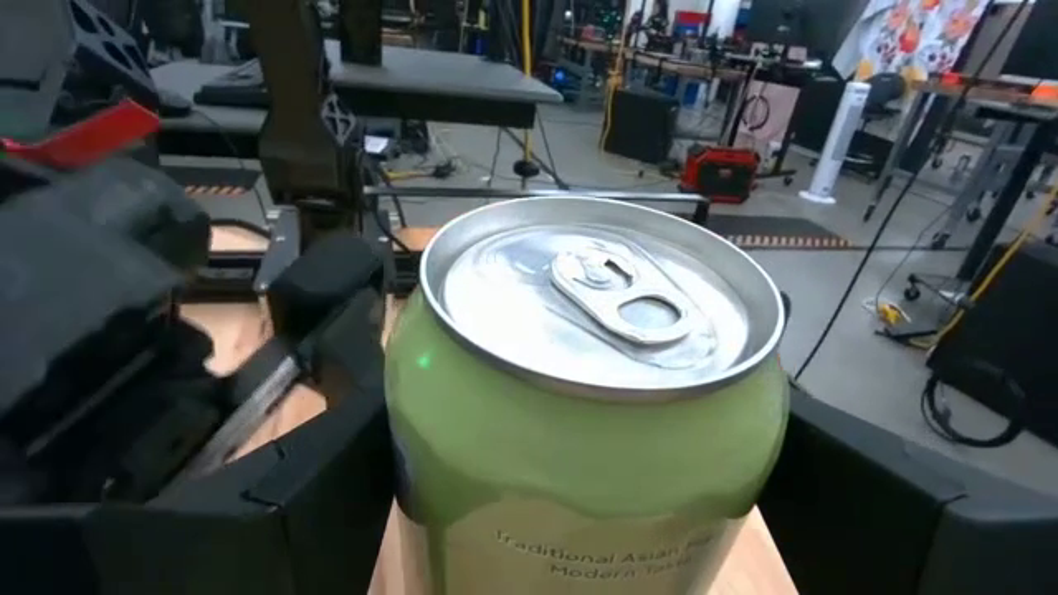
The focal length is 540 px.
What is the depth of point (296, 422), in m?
0.369
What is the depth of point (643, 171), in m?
4.242
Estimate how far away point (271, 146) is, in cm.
42.7
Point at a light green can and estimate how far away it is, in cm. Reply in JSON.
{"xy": [577, 380], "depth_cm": 6.3}
